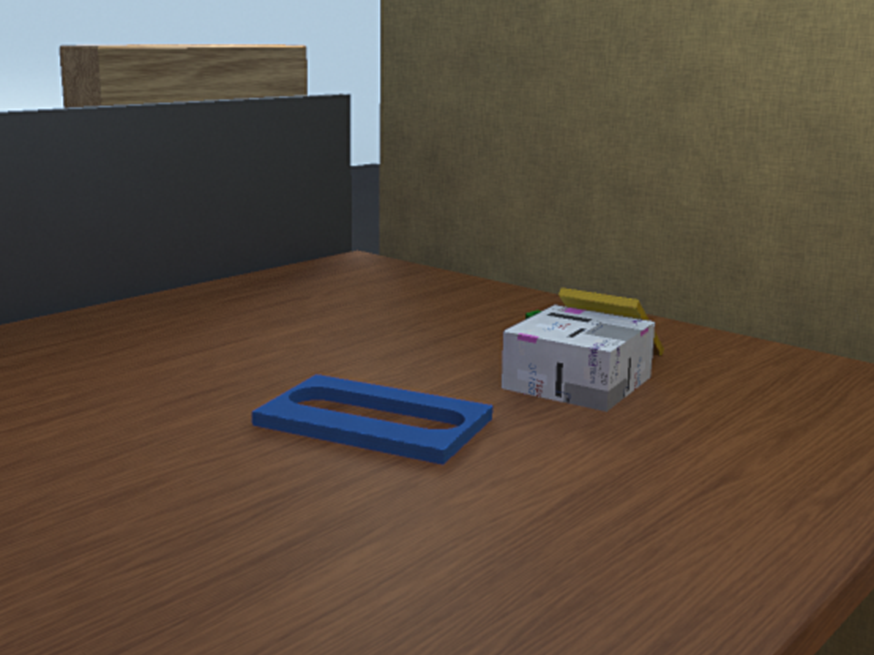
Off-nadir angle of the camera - 73 degrees
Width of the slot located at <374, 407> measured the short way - 46 mm
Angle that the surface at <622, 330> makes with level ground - 1 degree
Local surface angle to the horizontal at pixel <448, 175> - 90 degrees
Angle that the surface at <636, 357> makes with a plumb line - 0 degrees
